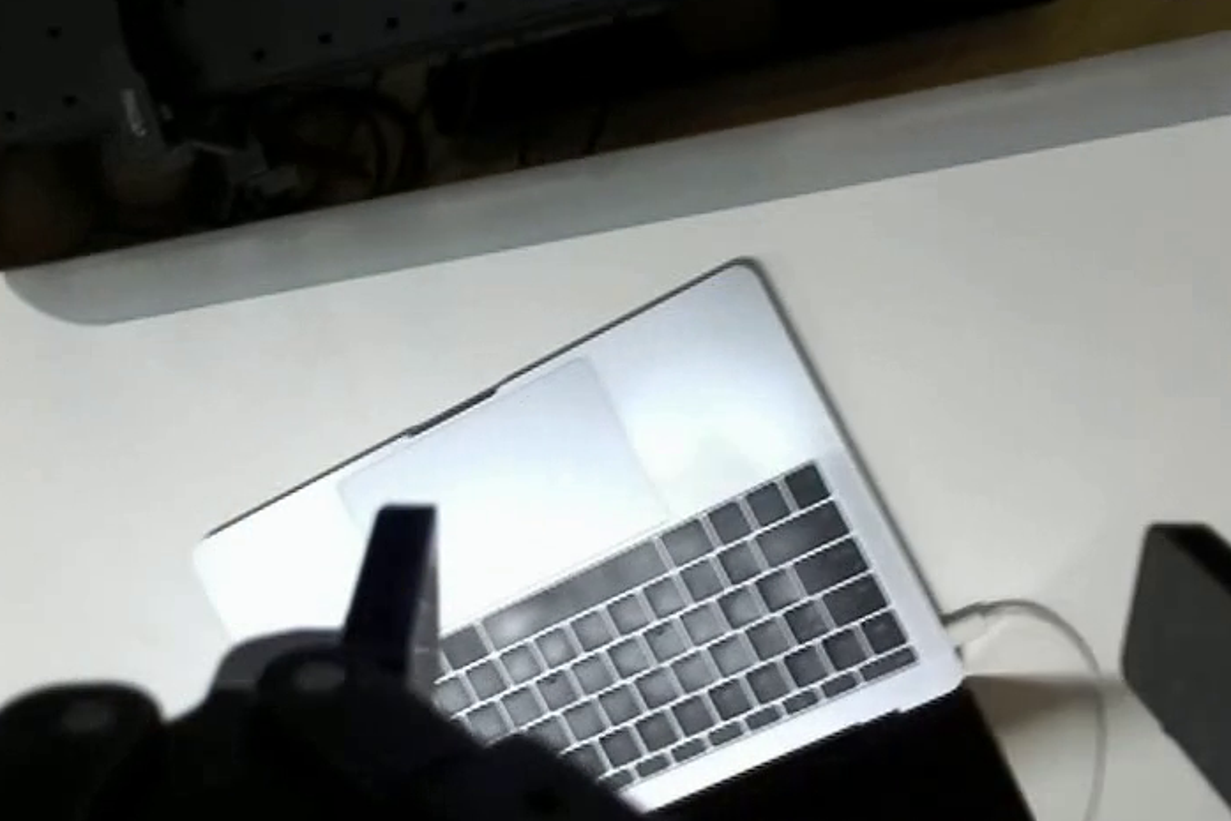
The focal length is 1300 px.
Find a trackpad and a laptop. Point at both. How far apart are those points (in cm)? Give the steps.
Trackpad: at (530, 479), depth ≈ 59.9 cm
Laptop: at (687, 611), depth ≈ 59.1 cm
Offset across the image ≈ 9.4 cm
Depth offset = 59.9 − 59.1 = 0.8 cm
Distance = √(offset across the image² + depth offset²) = √(9.4² + 0.8²) = 9.4 cm
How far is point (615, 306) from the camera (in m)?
0.586
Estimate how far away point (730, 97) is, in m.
1.374
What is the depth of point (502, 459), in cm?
60.0
